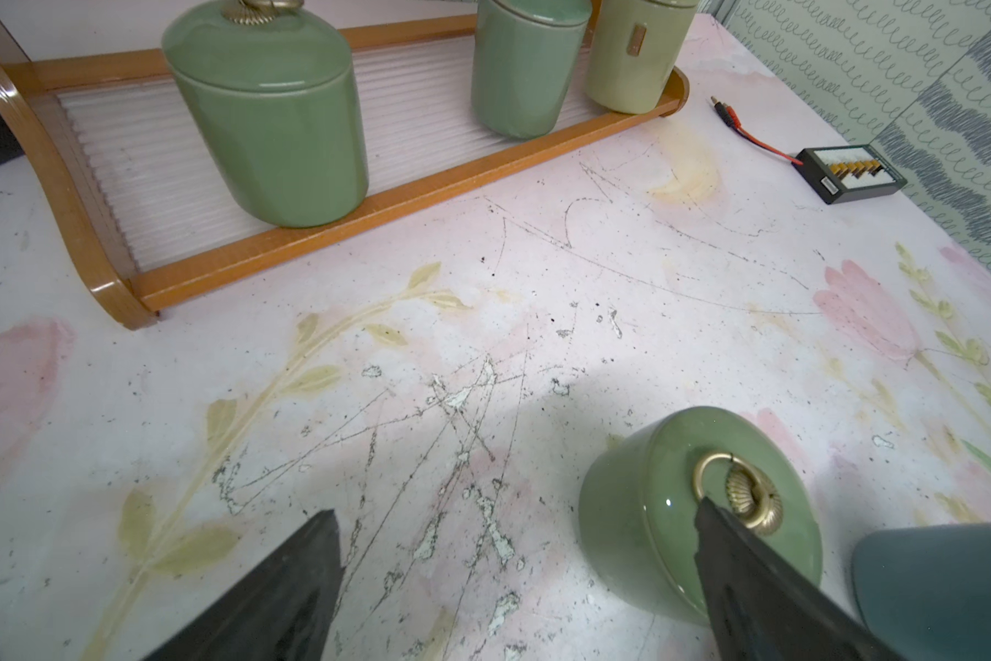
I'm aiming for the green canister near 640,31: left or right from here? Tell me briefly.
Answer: Right!
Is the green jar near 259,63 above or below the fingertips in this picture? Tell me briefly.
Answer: The green jar near 259,63 appears above the fingertips in the picture.
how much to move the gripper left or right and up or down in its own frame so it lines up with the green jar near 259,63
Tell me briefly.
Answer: The gripper should go 109 mm left and 108 mm up.
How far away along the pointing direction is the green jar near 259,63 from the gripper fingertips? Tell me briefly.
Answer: 121 mm more.
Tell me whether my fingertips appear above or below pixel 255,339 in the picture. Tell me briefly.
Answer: The fingertips appear below pixel 255,339 in the picture.
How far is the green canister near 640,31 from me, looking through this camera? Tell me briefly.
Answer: Roughly 303 mm.
